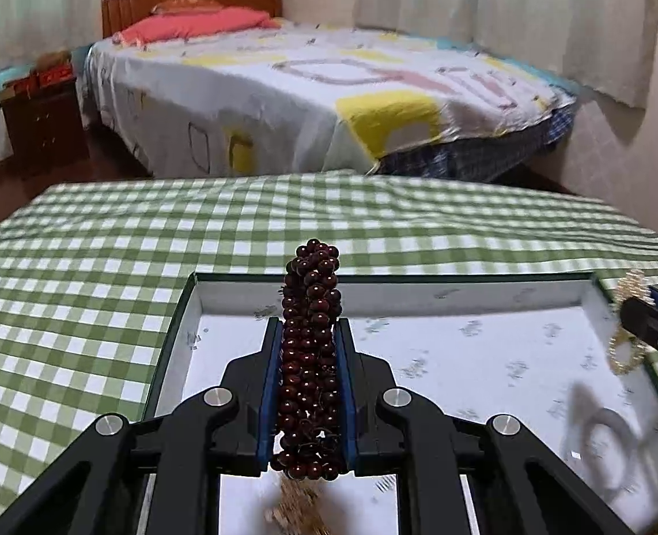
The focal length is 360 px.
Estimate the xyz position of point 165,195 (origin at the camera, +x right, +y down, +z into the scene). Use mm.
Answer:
(-198, -86, 393)

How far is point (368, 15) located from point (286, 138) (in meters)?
1.753

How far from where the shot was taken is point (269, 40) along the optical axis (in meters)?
1.095

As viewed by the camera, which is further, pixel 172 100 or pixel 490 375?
pixel 172 100

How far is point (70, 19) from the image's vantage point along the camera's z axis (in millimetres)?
1219

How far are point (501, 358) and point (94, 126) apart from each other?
2.384 m

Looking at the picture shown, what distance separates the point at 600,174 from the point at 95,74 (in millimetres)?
2514

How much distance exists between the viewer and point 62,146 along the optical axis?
1428 mm

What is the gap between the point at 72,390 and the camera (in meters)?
0.177

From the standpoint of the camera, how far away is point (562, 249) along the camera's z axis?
315 millimetres

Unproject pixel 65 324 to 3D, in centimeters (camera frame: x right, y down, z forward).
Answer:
(-19.9, 4.8, 21.4)

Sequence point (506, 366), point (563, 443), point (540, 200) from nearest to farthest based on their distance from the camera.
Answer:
point (563, 443) → point (506, 366) → point (540, 200)

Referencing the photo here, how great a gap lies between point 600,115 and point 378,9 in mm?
1306

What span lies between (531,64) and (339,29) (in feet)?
3.647

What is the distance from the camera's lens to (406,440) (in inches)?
2.65

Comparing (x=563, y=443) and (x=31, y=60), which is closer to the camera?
(x=563, y=443)

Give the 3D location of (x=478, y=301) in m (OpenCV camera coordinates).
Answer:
(0.112, 0.027, 0.249)

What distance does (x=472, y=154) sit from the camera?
694 millimetres

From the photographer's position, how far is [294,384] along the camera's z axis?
0.105m

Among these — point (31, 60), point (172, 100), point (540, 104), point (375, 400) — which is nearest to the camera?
point (375, 400)

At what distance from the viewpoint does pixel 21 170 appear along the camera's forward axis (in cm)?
130.8

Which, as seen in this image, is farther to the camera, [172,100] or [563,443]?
[172,100]

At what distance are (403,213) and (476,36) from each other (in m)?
1.575
